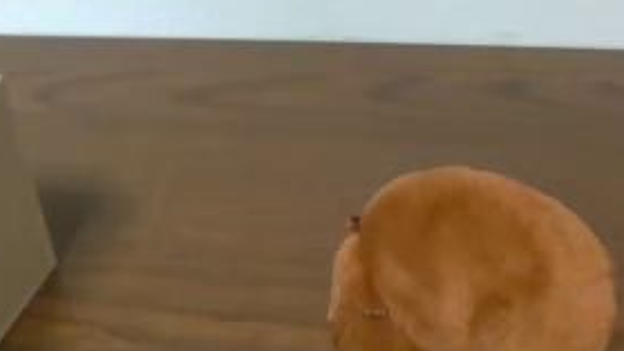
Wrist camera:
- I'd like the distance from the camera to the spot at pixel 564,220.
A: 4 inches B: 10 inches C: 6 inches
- B
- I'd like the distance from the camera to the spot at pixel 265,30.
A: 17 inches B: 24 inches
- B
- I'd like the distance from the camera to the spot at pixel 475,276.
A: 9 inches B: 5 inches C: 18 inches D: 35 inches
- A
